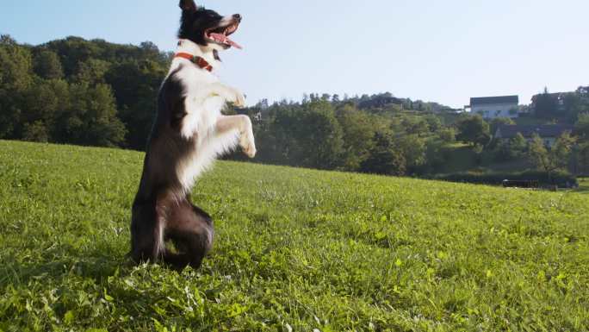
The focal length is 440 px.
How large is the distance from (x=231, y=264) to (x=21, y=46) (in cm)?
5919

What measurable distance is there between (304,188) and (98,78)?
36492 millimetres

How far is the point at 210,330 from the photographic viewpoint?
3.01 metres

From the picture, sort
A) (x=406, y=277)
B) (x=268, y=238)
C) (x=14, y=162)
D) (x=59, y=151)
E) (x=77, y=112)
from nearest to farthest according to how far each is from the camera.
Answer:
(x=406, y=277) < (x=268, y=238) < (x=14, y=162) < (x=59, y=151) < (x=77, y=112)

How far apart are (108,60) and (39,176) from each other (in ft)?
147

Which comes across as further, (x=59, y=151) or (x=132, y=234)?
(x=59, y=151)

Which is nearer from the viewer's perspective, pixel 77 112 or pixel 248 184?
pixel 248 184

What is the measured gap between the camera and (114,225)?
18.0 feet

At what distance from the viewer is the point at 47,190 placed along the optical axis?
705 cm

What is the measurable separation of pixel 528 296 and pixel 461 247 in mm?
1541

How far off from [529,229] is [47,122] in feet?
121

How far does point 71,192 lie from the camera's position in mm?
6996

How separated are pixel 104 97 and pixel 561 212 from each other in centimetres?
3370

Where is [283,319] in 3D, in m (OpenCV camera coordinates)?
(-0.08, 1.13, 3.22)

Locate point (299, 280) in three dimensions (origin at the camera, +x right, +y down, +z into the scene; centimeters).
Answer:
(4, 104, 396)

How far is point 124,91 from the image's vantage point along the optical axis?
3731cm

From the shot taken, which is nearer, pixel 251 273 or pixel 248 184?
pixel 251 273

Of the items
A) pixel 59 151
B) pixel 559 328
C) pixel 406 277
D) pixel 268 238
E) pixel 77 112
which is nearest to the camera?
pixel 559 328

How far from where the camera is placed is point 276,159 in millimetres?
47219

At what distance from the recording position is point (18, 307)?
10.2 feet

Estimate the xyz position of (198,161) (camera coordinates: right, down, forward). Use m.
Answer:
(-0.80, -0.04, 3.63)

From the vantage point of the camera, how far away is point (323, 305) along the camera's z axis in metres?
3.48

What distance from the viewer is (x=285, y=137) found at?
1889 inches
